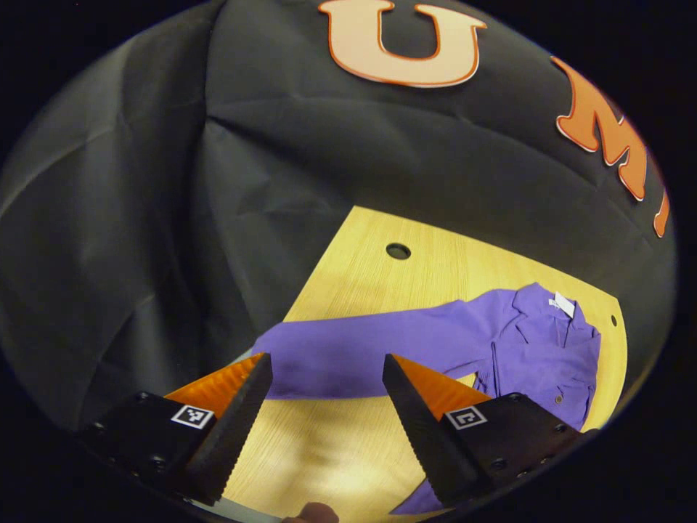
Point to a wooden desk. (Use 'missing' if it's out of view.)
372,276

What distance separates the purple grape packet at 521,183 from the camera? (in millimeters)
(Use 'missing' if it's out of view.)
missing

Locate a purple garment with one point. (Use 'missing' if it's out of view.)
517,349

